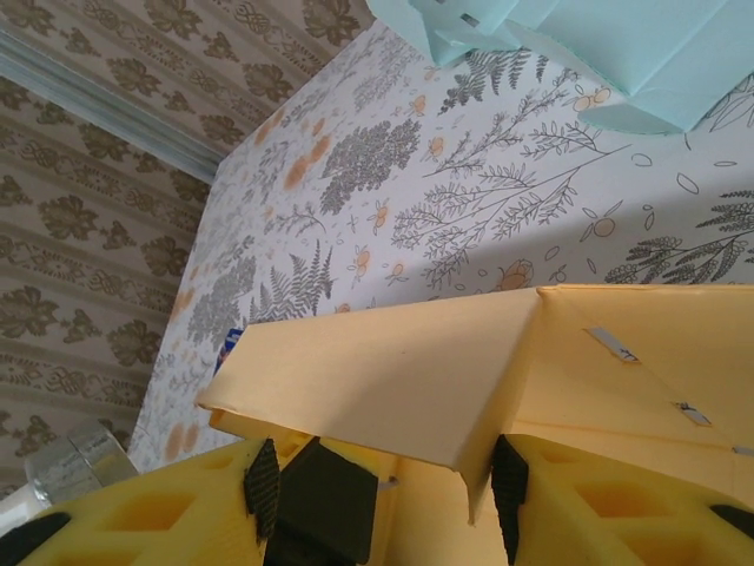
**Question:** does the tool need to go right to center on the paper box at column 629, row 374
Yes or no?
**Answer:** yes

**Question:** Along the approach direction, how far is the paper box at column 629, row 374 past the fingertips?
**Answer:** 1.1 in

